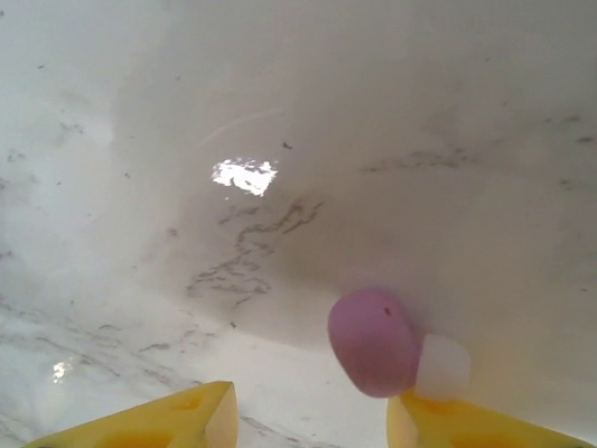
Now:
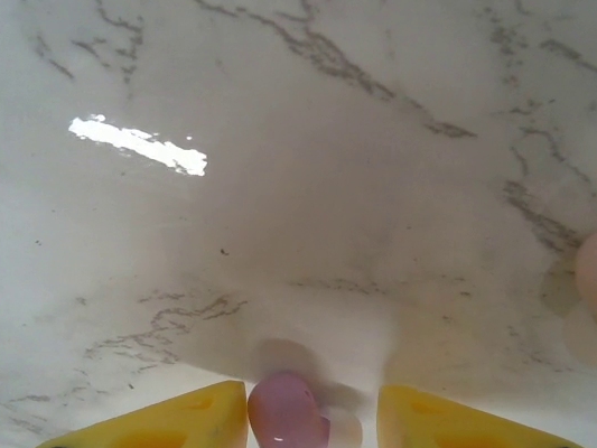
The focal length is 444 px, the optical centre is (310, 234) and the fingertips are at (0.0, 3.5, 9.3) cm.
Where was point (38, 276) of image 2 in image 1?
[134, 211]
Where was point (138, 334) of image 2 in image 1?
[227, 262]
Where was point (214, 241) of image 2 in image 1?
[275, 134]
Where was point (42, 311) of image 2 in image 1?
[144, 250]
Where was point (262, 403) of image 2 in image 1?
[342, 324]
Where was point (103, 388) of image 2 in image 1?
[210, 329]
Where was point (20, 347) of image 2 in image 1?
[136, 292]
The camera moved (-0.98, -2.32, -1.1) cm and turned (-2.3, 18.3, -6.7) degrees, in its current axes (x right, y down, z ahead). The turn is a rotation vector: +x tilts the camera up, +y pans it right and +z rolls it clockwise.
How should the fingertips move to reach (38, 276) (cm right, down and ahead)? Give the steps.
Match in image 1: (134, 211)
Lens distortion: small
Without the rotation = (134, 211) rotated by (2.3, -18.3, 6.7) degrees = (-56, 152)
Disparity in y = 152 - 276 = -124 px
Pixels from centre = 152 - 234 = -82 px
Depth = (focal length * move down - pixels from centre * move ahead) / disparity = (444 * (-2.32) - (-82) * (-1.1)) / (-124) = (-1030.08 - 90.2) / (-124) = -1120.28 / (-124) = 9.0 cm
Right of the camera = (x - centre x) * depth / focal length = (38 - 310) * 9.0 / 444 = -5.5 cm
Down from the camera = (y - centre y) * depth / focal length = (276 - 234) * 9.0 / 444 = 0.9 cm
From the fingertips = (right, down, depth) - fingertips = (-5.5, 0.9, 9.0) - (0.0, 3.5, 9.3) = (-5.5, -2.6, -0.3) cm
Would the fingertips close on that exact spot? no
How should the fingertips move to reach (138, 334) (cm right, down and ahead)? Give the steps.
Match in image 1: (227, 262)
Lens distortion: small
Without the rotation = (227, 262) rotated by (2.3, -18.3, 6.7) degrees = (63, 226)
Disparity in y = 226 - 334 = -108 px
Pixels from centre = 226 - 234 = -8 px
Depth = (focal length * move down - pixels from centre * move ahead) / disparity = (444 * (-2.32) - (-8) * (-1.1)) / (-108) = (-1030.08 - 8.8) / (-108) = -1038.88 / (-108) = 9.6 cm
Right of the camera = (x - centre x) * depth / focal length = (138 - 310) * 9.6 / 444 = -3.7 cm
Down from the camera = (y - centre y) * depth / focal length = (334 - 234) * 9.6 / 444 = 2.2 cm
From the fingertips = (right, down, depth) - fingertips = (-3.7, 2.2, 9.6) - (0.0, 3.5, 9.3) = (-3.7, -1.3, 0.3) cm
Would the fingertips close on that exact spot? maybe
